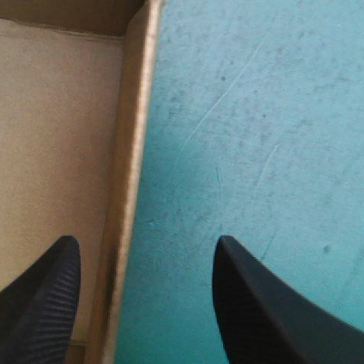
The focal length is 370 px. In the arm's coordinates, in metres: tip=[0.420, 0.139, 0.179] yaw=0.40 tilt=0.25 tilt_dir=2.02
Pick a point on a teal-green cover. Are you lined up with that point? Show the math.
Teal-green cover: pixel (262, 136)
Spot straight below the gripper: (144, 201)
Error right in the picture: about 0.067 m
Error up in the picture: about 0.039 m
Picture right, in the arm's axes = (cos(yaw), sin(yaw)) = (cos(0.40), sin(0.40)) = (0.921, 0.389)
Picture up, in the arm's axes = (-sin(yaw), cos(yaw)) = (-0.389, 0.921)
Move = error right * picture right + error up * picture up = 0.067 * (0.921, 0.389) + 0.039 * (-0.389, 0.921) = (0.047, 0.062) m
New position = tip + move = (0.420, 0.139) + (0.047, 0.062) = (0.467, 0.201) m
Length of the move = sqrt(0.047^2 + 0.062^2) = 0.078 m
Lined up (within 0.02 m)? 0.078 >= 0.02, so no
